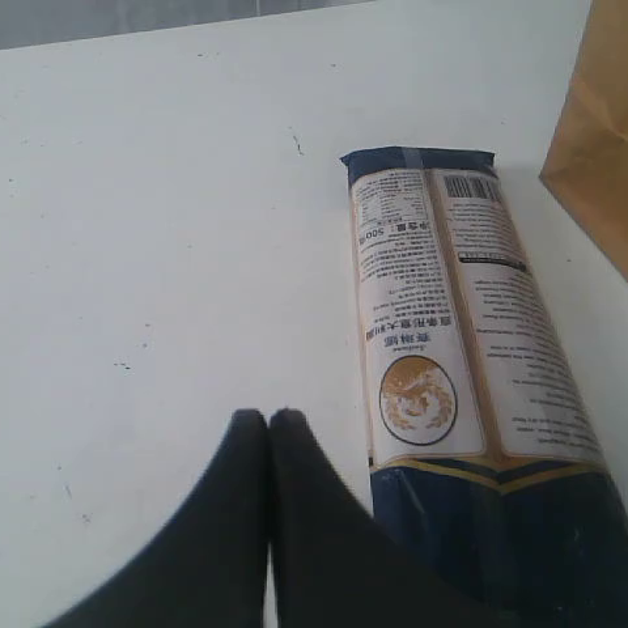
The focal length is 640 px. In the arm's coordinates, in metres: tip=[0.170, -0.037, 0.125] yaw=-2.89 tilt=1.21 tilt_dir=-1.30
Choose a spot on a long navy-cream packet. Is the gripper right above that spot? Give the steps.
Long navy-cream packet: at (470, 378)
Where the gripper would land: below the image
Gap right in the image ≈ 0.078 m
Gap up in the image ≈ 0.099 m
Image right, in the arm's axes = (cos(yaw), sin(yaw)) = (cos(-2.89), sin(-2.89)) = (-0.969, -0.249)
Image up, in the arm's axes = (-sin(yaw), cos(yaw)) = (0.249, -0.969)
Move = gap right · image right + gap up · image up = 0.078 · (-0.969, -0.249) + 0.099 · (0.249, -0.969) = (-0.051, -0.115) m
New position = tip + move = (0.170, -0.037) + (-0.051, -0.115) = (0.119, -0.152) m
Length of the move = √((-0.051)² + (-0.115)²) = 0.126 m
Lined up (within 0.02 m)? 0.126 ≥ 0.02, so no
